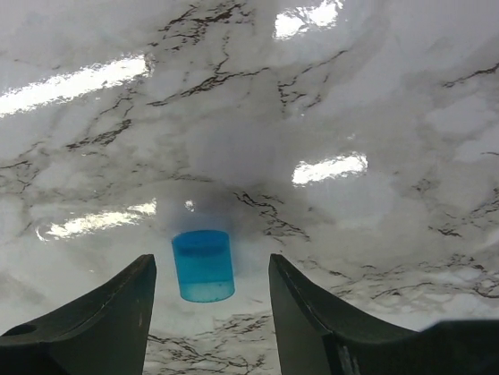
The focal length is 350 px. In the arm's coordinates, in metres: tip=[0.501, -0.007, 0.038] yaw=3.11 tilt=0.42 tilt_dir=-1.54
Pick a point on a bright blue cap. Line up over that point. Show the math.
Bright blue cap: at (202, 255)
Where the gripper would land: (212, 255)
Gap right in the image ≈ -0.004 m
Gap up in the image ≈ 0.000 m
Image right, in the arm's axes = (cos(yaw), sin(yaw)) = (cos(3.11), sin(3.11)) = (-1.000, 0.032)
Image up, in the arm's axes = (-sin(yaw), cos(yaw)) = (-0.032, -1.000)
Move = gap right × image right + gap up × image up = -0.004 × (-1.000, 0.032) + 0.000 × (-0.032, -1.000) = (0.004, 0.000) m
New position = tip + move = (0.501, -0.007) + (0.004, 0.000) = (0.505, -0.007) m
Distance to move = √(0.004² + 0.000²) = 0.004 m
Lined up before moving (within 0.02 m)? 0.004 < 0.02, so yes
